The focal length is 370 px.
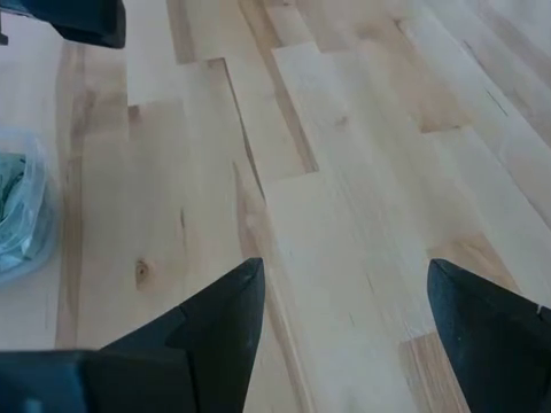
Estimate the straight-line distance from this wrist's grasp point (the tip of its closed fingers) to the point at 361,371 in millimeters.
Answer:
109

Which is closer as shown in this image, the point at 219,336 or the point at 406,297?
the point at 219,336

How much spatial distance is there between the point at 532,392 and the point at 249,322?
0.058 metres

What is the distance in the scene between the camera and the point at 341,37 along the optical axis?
1.173 feet

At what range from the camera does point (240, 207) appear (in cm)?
25.5

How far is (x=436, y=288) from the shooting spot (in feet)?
0.314

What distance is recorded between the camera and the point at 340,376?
0.190 metres

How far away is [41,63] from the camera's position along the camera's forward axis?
0.359m

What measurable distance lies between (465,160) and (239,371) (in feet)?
0.804

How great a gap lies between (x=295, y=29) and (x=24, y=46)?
25.7cm

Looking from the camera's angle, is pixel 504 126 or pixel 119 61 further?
pixel 119 61

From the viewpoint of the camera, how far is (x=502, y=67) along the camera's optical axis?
1.047 ft

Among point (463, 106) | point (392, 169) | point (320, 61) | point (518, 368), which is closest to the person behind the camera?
point (518, 368)

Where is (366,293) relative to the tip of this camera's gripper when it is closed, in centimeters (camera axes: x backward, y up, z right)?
(-10.6, -3.1, 3.2)

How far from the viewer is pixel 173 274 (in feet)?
0.757

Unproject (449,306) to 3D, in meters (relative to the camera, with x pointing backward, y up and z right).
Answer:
(-0.088, -0.025, 0.043)

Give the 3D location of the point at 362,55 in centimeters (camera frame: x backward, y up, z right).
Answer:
(-34.0, 14.0, 8.1)

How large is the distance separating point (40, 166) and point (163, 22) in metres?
0.223

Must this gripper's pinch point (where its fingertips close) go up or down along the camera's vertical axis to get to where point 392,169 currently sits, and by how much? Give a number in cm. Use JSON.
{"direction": "up", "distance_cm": 4.7}

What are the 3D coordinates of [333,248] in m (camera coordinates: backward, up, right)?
(-0.232, -0.026, 0.037)

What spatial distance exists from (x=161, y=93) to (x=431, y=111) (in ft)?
0.741

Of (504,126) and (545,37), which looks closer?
(504,126)

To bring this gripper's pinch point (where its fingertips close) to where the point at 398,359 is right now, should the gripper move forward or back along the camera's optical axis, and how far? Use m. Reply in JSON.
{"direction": "forward", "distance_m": 0.084}

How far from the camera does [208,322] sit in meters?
0.068

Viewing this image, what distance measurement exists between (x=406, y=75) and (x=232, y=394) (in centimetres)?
31.5

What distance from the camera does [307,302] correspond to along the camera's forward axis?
214 mm

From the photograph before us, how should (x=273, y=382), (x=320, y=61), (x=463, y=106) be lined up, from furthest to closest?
(x=320, y=61), (x=463, y=106), (x=273, y=382)
